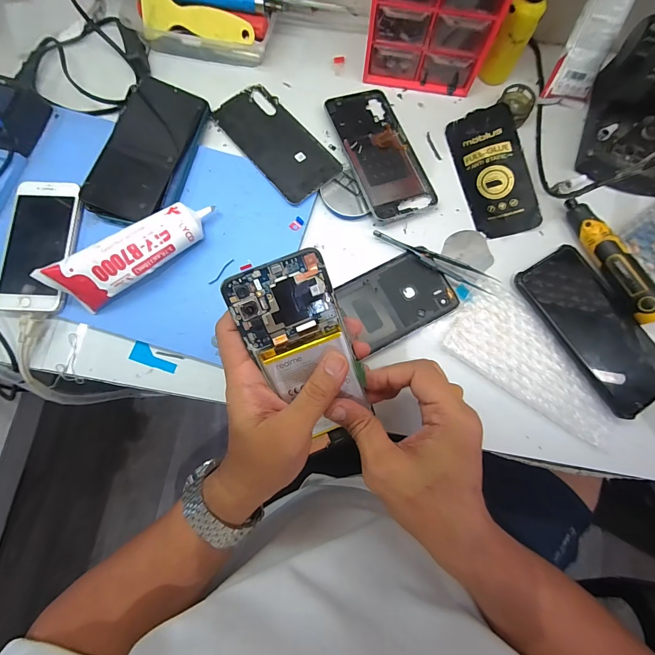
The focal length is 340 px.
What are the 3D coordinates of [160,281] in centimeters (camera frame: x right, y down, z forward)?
(-16.7, -4.6, 33.9)

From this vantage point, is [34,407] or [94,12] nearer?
[94,12]

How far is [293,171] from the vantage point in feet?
1.200

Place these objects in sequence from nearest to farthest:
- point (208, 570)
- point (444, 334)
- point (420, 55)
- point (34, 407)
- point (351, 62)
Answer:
point (208, 570) → point (444, 334) → point (420, 55) → point (351, 62) → point (34, 407)

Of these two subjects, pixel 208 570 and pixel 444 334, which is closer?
pixel 208 570

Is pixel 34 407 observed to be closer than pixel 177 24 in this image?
No

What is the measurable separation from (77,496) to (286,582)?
44.24 inches

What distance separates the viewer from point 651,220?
0.360 metres

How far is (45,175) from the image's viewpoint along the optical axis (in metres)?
0.379

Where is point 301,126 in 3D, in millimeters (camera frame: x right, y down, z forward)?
(-30, -228, 384)

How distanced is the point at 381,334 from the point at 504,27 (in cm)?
34.1

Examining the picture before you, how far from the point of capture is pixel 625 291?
1.098 feet

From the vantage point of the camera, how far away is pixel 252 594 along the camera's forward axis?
0.241 meters

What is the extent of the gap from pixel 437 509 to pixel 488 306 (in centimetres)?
21.0

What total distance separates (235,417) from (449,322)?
0.223 m

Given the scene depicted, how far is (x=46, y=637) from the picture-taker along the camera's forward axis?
10.03 inches

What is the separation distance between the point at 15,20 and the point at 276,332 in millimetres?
478

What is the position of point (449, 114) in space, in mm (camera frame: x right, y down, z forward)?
(141, -247, 392)

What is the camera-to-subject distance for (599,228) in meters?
0.341

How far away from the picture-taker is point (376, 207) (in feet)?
1.170

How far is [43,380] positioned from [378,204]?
38.9 centimetres

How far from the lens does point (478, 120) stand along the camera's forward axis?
38.2 centimetres

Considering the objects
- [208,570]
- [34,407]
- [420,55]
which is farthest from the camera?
[34,407]
